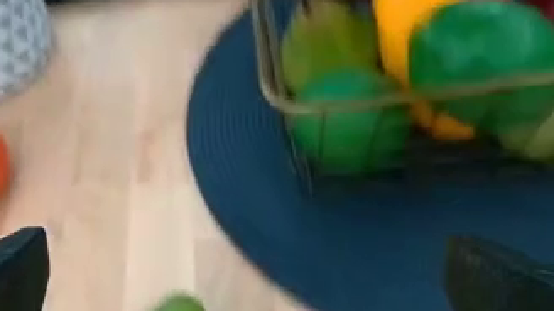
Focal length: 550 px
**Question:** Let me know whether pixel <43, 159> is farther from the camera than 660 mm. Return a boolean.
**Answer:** false

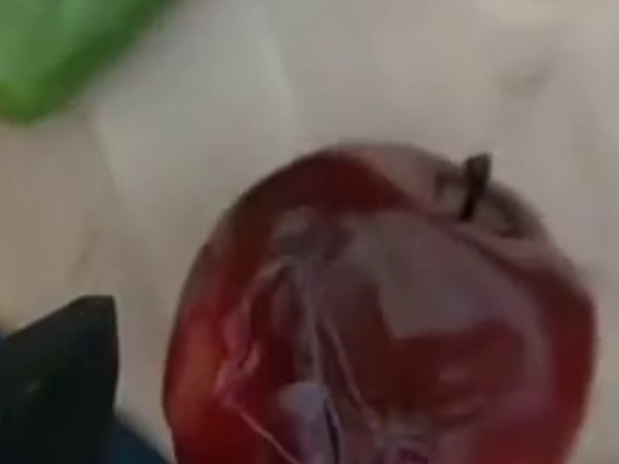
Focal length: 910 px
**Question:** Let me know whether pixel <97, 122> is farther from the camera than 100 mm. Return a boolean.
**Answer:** true

